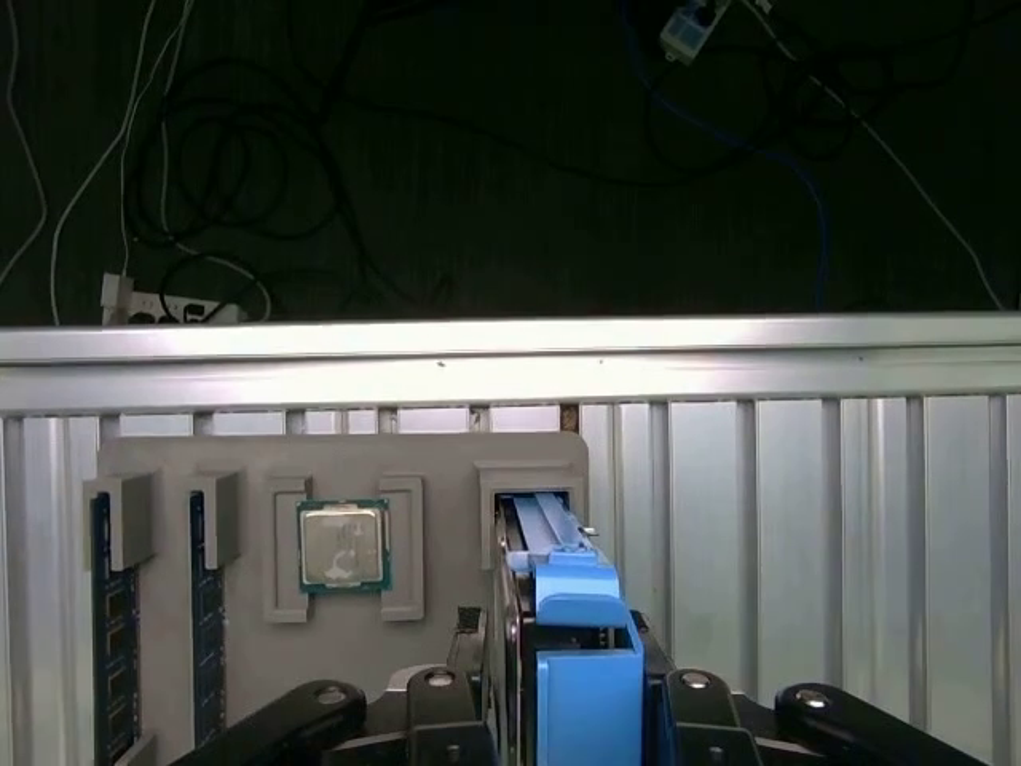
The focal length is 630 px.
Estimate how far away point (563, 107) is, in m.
1.125
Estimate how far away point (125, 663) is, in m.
0.252
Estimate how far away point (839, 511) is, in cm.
28.8
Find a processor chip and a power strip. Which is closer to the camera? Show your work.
Processor chip: at (342, 533), depth ≈ 25.4 cm
Power strip: at (125, 307), depth ≈ 107.4 cm
Comparison: 25.4 < 107.4
Closer to the camera: processor chip
